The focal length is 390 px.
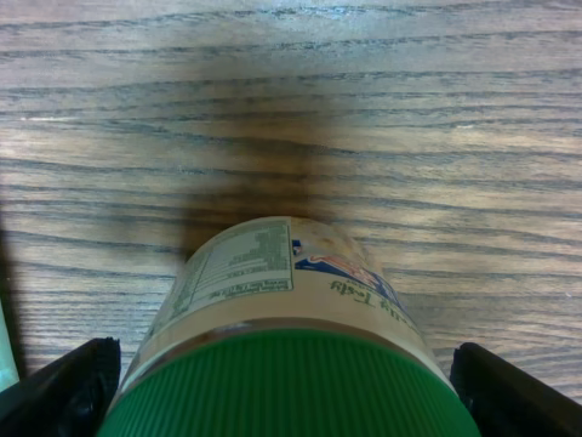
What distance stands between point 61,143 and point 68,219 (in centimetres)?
2.2

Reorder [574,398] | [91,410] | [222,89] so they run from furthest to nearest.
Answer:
[574,398] > [222,89] > [91,410]

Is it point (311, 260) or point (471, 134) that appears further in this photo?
point (471, 134)

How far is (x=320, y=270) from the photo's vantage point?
3.02 inches

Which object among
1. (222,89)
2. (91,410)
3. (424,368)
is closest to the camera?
(424,368)

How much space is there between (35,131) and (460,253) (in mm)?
128

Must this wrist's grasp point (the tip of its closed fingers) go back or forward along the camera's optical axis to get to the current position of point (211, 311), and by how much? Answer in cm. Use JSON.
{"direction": "back", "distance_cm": 2.9}

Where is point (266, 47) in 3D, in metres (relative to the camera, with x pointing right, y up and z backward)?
(-0.006, 0.045, -0.102)

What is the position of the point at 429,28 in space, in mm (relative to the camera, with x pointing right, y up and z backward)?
(37, 50, -103)

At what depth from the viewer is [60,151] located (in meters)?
0.108

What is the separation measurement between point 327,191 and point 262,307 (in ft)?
0.189

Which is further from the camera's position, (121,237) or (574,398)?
(574,398)

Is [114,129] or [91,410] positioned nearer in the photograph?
[91,410]

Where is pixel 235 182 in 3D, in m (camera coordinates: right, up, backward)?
(-0.016, 0.010, -0.113)

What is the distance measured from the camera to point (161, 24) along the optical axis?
10.0cm

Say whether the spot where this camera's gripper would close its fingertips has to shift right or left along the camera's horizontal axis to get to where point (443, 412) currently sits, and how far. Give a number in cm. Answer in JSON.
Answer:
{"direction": "right", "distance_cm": 2.3}

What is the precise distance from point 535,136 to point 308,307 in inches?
3.60

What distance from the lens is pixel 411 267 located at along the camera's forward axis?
123 millimetres

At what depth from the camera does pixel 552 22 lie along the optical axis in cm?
10.4

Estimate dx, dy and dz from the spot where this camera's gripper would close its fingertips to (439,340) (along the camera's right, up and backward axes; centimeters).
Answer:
(5.1, -0.6, -3.7)

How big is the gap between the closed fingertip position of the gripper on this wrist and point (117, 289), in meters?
0.060

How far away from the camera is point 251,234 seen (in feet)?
0.322

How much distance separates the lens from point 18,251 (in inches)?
4.56

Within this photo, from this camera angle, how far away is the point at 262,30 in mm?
101

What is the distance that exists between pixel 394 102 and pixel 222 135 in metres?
0.048

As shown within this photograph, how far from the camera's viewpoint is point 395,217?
118 mm
